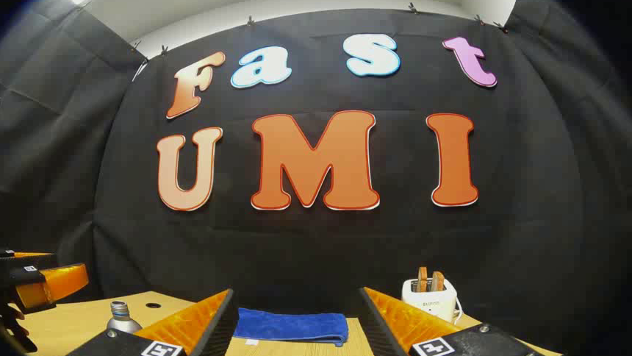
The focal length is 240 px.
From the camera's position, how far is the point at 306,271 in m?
0.61

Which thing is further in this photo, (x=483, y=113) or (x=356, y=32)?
(x=356, y=32)

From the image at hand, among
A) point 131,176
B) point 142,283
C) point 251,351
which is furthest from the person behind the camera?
point 131,176

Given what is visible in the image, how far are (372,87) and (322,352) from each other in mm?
848

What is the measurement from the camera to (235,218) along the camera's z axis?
0.66m

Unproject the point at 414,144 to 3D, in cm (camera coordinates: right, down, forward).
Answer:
(28.2, -11.1, 62.8)

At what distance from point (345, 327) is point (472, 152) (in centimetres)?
66.7

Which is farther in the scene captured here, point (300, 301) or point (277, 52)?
point (277, 52)

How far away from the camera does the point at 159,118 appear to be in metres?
0.80

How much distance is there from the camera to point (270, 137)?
693 millimetres

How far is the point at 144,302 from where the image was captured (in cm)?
54.1

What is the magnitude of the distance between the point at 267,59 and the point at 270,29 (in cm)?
25.9

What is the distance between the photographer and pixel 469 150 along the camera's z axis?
0.59 m

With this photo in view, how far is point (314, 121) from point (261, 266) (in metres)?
0.51

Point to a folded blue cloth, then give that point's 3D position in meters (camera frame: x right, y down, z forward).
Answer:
(292, 326), at (-0.053, 0.456, 0.519)

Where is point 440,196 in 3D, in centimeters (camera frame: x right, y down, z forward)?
(35.0, 5.4, 59.1)

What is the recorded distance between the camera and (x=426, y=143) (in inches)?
24.48

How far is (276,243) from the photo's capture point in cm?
63.6

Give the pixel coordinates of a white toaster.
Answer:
(431,296)
